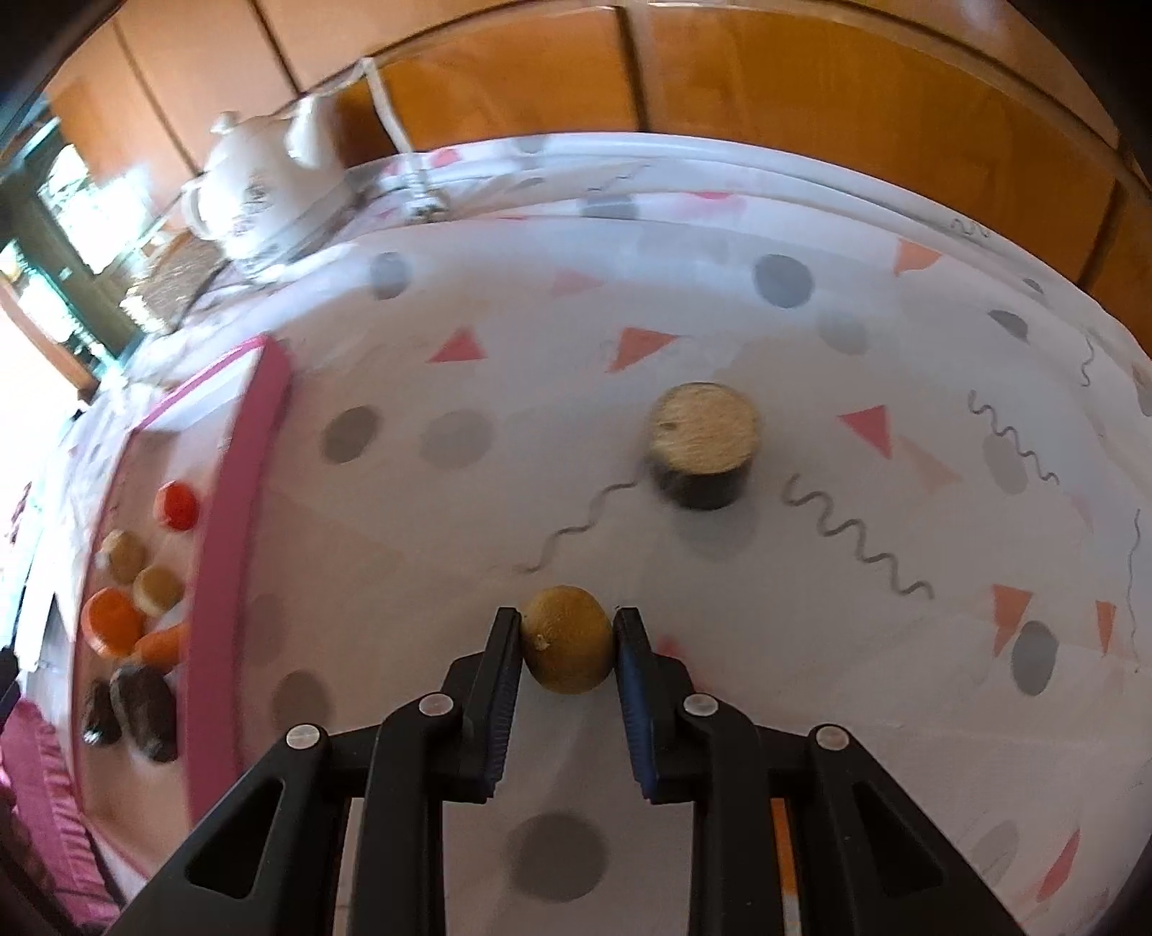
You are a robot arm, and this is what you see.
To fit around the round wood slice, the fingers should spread 32 mm.
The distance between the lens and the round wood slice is 127 mm.
